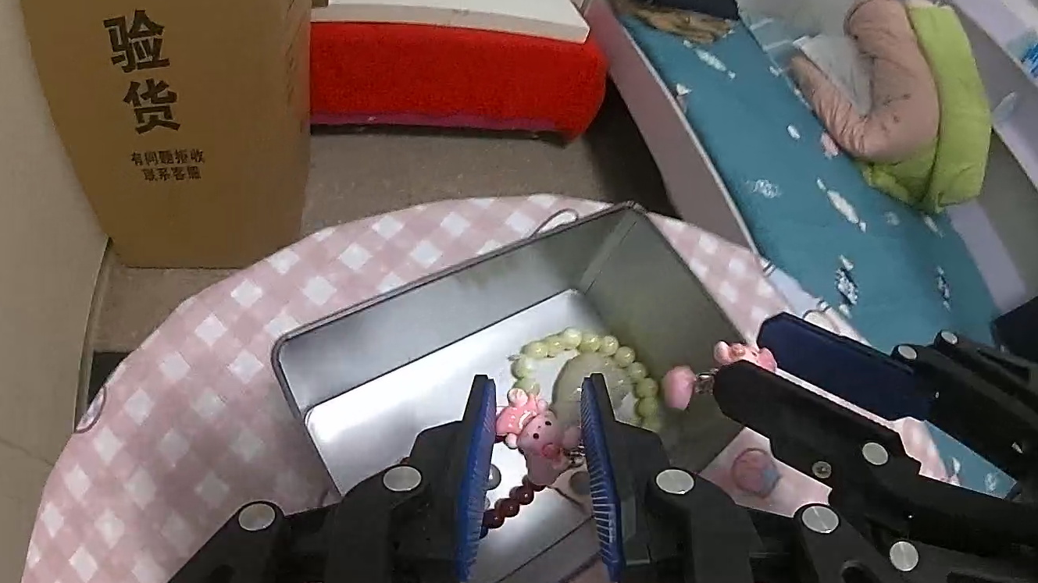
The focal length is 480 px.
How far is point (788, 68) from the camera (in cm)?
131.2
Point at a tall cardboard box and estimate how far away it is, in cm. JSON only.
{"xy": [164, 78], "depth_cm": 50.7}
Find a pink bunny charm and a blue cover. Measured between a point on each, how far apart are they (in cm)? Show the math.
Pink bunny charm: pixel (546, 445), depth ≈ 12.7 cm
Blue cover: pixel (893, 268), depth ≈ 92.9 cm
Offset across the image ≈ 83.3 cm
Depth offset = 92.9 − 12.7 = 80.2 cm
Distance = √(offset across the image² + depth offset²) = √(83.3² + 80.2²) = 115.6 cm
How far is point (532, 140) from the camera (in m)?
1.401
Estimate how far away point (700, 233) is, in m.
0.296
